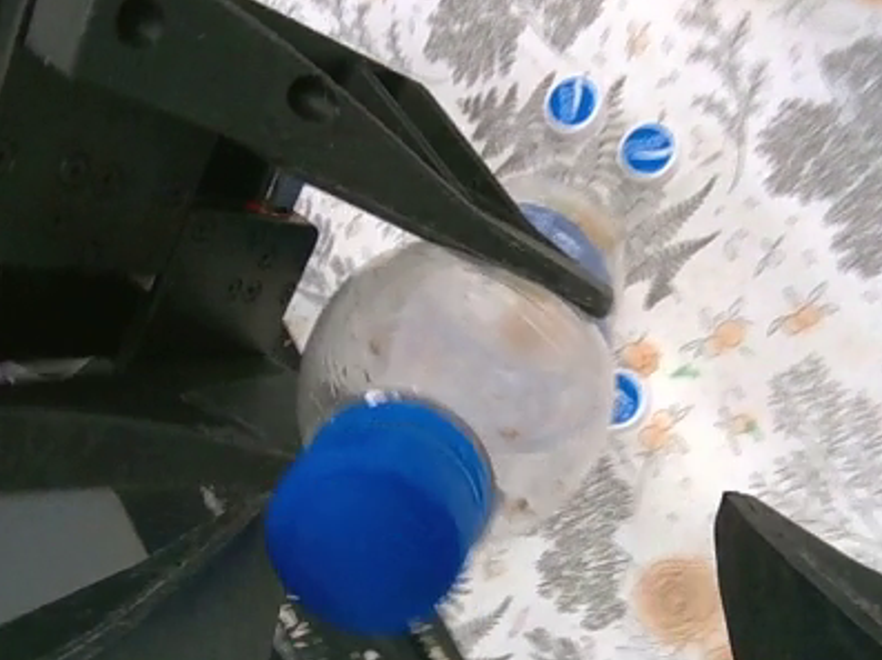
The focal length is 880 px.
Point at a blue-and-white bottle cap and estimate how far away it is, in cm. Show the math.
Location: (649, 145)
Edge pixels: (618, 152), (676, 152)
Apparent size = 676 - 618 = 58 px
Actual size ≈ 2.8 cm
Distance = focal length * actual size / apparent size = 880 * 2.8 / 58 = 42.5 cm
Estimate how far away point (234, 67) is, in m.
0.149
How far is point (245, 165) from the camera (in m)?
0.203
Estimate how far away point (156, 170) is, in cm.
17.1
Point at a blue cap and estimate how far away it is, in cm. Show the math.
Location: (378, 514)
Edge pixels: (314, 611), (444, 415)
Apparent size = sqrt((444 - 314)^2 + (611 - 415)^2) = 235 px
Actual size ≈ 3.5 cm
Distance = focal length * actual size / apparent size = 880 * 3.5 / 235 = 13.1 cm
